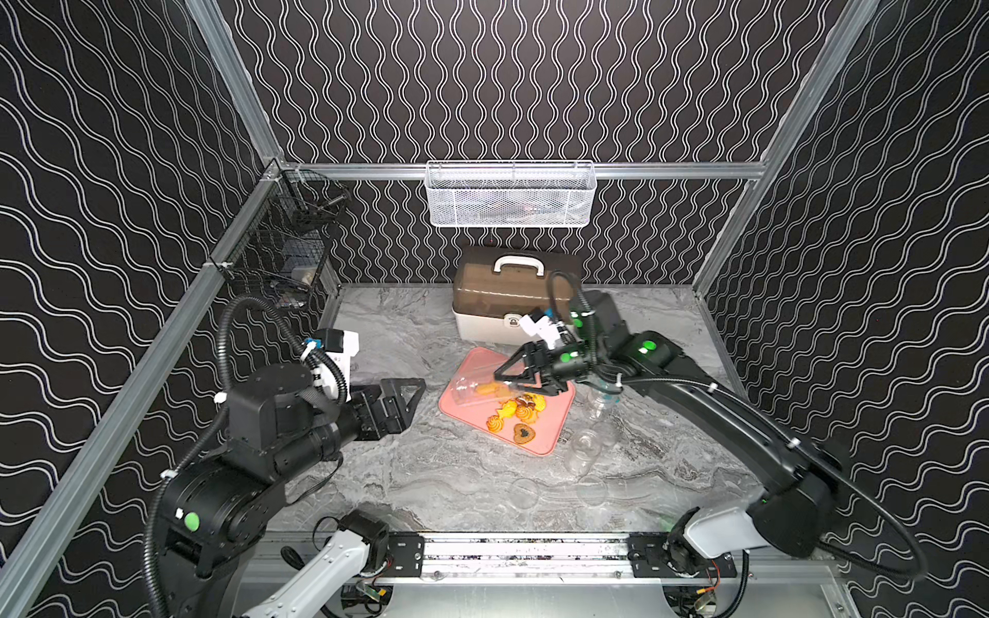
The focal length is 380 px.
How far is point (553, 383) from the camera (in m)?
0.605
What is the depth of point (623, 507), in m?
0.818
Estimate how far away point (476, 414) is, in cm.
93.8
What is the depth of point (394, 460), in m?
0.880
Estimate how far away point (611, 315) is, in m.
0.561
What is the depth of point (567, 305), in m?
0.590
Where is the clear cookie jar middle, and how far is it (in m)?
(585, 447), 0.898 m
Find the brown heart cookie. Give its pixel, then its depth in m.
(522, 433), 0.909 m
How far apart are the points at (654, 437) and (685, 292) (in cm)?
53.1
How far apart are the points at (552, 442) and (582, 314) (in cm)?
45.7
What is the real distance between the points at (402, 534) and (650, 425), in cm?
61.7
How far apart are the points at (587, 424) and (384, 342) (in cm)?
59.7
